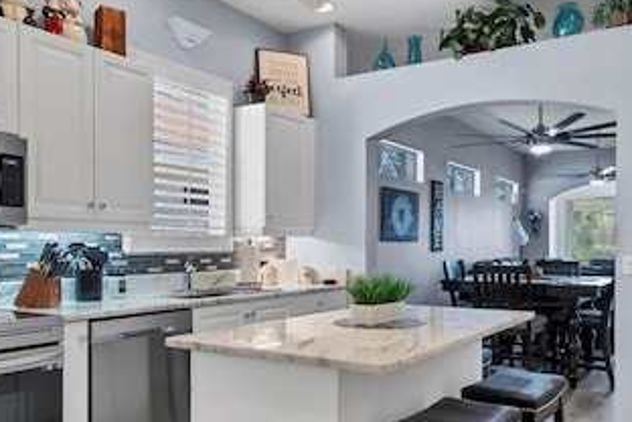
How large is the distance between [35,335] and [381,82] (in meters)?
3.13

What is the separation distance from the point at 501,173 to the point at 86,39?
7.40 metres

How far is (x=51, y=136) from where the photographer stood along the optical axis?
324cm

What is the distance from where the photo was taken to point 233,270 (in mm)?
4644

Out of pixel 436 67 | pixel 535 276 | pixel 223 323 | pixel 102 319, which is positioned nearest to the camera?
pixel 102 319

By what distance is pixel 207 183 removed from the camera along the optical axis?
172 inches

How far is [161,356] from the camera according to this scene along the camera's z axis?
3.27m

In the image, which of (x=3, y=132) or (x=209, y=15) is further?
(x=209, y=15)

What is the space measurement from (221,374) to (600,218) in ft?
33.3

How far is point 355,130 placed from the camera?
4908 millimetres

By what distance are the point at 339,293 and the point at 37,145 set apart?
242 cm

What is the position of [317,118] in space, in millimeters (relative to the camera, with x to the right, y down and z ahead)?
(22, -763, 5115)

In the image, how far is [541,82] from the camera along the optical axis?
13.2 feet

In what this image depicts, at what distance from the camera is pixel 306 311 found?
14.4ft

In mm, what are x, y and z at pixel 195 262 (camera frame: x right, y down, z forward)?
(-856, 380, 4432)

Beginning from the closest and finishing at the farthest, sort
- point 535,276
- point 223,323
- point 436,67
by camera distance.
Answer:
1. point 223,323
2. point 436,67
3. point 535,276

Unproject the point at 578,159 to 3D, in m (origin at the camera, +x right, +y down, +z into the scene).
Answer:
(4.60, -0.90, 10.30)

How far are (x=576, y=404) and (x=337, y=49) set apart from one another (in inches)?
134

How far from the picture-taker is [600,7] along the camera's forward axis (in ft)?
12.9

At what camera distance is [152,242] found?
4.00 metres

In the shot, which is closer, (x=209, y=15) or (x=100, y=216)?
(x=100, y=216)

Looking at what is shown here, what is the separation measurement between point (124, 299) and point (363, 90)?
8.00 feet

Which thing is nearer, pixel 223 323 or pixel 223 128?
pixel 223 323
